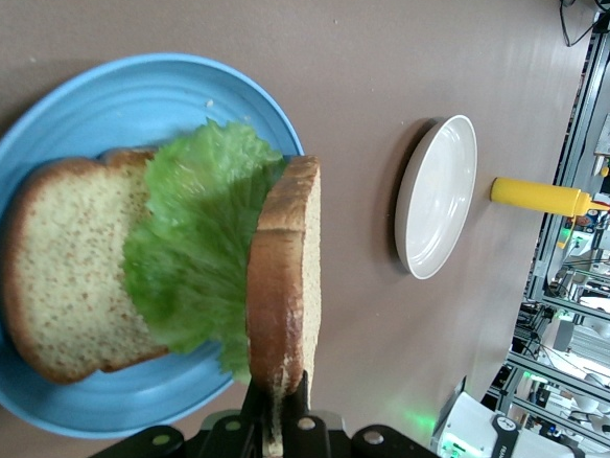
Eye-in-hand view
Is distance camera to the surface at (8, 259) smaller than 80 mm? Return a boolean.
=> false
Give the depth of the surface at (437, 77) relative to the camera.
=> About 453 mm.
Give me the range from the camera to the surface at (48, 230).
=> Close to 162 mm.
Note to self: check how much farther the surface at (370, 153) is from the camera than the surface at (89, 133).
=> Just about 206 mm.
